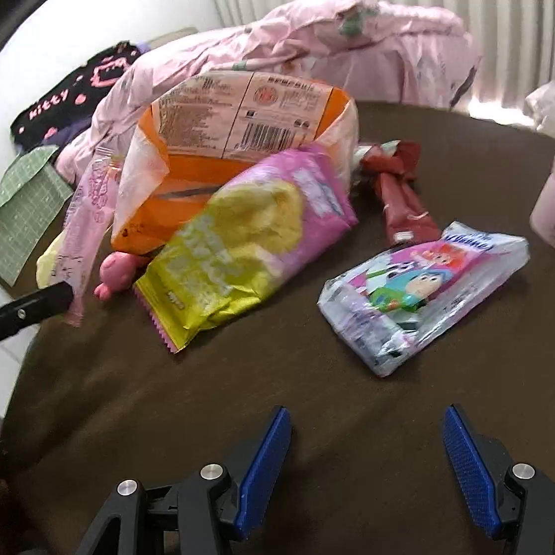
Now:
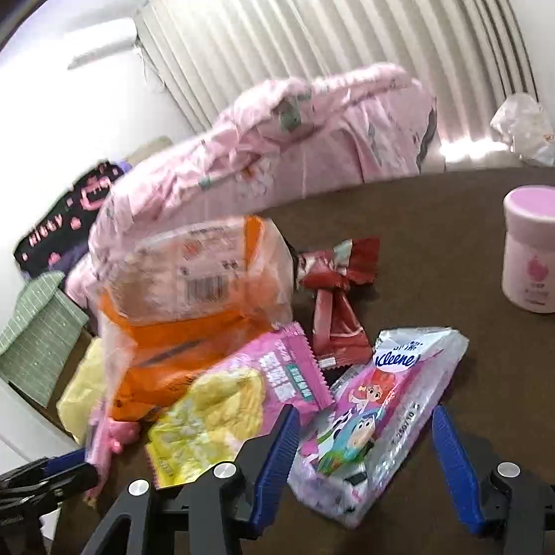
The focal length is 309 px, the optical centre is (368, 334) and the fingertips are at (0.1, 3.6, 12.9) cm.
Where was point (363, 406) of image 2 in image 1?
[428, 264]
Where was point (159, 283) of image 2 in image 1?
[216, 116]
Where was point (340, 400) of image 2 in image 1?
[400, 252]
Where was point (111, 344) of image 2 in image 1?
[136, 166]
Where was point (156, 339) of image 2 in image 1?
[191, 173]
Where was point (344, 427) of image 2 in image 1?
[402, 273]
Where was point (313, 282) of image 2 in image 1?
[377, 164]
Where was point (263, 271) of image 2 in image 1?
[336, 142]
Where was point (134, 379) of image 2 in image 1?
[149, 211]
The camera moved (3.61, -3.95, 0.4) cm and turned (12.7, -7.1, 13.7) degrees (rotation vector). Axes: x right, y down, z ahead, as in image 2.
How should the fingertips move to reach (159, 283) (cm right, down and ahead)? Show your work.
Match in image 1: (216, 116)
Lens distortion: too large to triangulate
Depth ≈ 17.7 cm
Right of the camera ≈ -14.5 cm
Down from the camera ≈ -3.6 cm
From the fingertips = (right, down, depth) - fingertips = (-14.5, -3.6, 17.7) - (0.1, 3.6, 12.9) = (-14.6, -7.2, 4.8) cm
If I closed now, would that point be between the fingertips? no
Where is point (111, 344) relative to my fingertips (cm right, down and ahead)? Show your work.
Match in image 1: (136, 166)
Lens distortion: large, but it mostly cancels out here
Corrected for the turn = (136, 166) rotated by (-12.7, 7.1, -13.7) degrees = (183, 300)
Parallax in x = 183 - 111 = 72 px
Pixels from centre = 183 - 368 = -185 px
Depth = (focal length × move right - pixels from centre × move ahead) / parallax = (309 × 3.61 - (-185) × 0.4) / 72 = (1115.49 - (-74)) / 72 = 1189.49 / 72 = 16.5 cm
Right of the camera ≈ -18.5 cm
Down from the camera ≈ 0.7 cm
From the fingertips = (right, down, depth) - fingertips = (-18.5, 0.7, 16.5) - (0.1, 3.6, 12.9) = (-18.6, -2.9, 3.6) cm
If I closed now, would that point be between the fingertips? no
